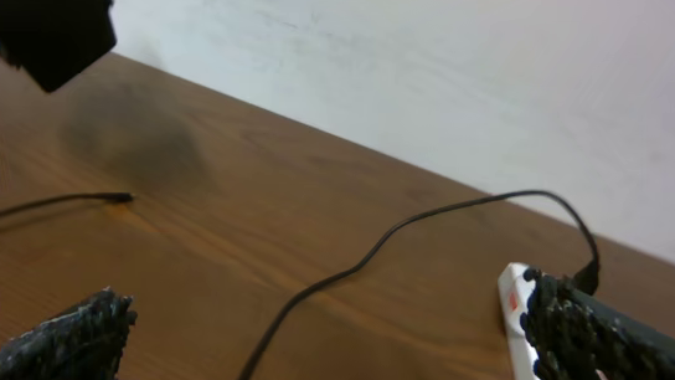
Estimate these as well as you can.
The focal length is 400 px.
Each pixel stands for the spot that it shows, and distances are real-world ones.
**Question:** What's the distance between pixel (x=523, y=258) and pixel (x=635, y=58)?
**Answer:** Approximately 28.2 cm.

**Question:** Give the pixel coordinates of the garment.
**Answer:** No garment in view, so I can't say.

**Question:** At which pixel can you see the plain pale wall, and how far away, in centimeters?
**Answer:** (x=420, y=40), 54.3 cm

